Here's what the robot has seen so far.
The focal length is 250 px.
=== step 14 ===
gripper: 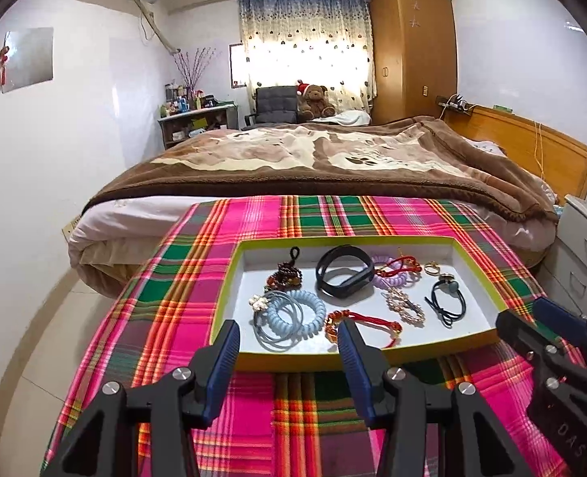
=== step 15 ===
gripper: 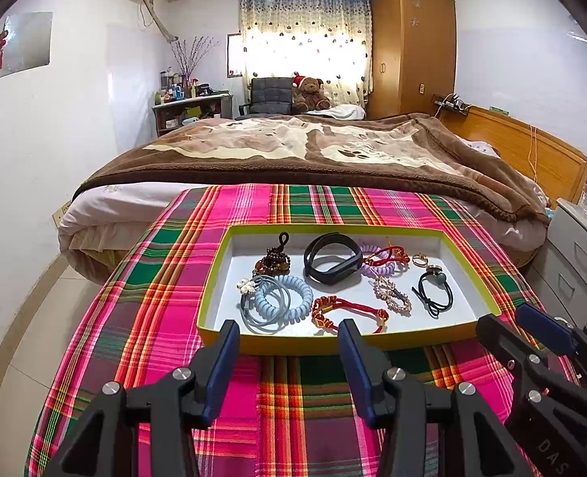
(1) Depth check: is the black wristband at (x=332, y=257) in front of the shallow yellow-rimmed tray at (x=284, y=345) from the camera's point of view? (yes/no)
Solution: No.
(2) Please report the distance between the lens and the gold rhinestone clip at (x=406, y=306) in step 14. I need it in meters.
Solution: 0.227
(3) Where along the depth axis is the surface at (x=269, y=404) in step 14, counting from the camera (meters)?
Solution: 0.154
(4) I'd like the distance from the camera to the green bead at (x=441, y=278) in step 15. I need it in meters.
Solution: 0.249
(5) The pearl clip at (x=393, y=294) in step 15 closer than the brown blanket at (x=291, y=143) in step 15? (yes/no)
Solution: Yes.
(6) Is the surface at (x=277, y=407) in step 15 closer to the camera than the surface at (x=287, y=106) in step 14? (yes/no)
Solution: Yes.
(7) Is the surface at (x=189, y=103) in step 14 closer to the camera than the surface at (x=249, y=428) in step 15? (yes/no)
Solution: No.
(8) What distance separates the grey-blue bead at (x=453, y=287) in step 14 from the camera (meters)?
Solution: 0.238
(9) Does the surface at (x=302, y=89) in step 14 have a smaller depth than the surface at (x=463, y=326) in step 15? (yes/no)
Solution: No.
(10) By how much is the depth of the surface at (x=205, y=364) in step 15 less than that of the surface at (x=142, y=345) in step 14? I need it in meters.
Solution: 0.115
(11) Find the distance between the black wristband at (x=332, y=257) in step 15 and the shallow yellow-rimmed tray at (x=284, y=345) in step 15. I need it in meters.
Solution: 0.141
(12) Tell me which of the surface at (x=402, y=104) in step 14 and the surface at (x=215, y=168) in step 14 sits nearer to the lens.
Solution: surface at (x=215, y=168) in step 14
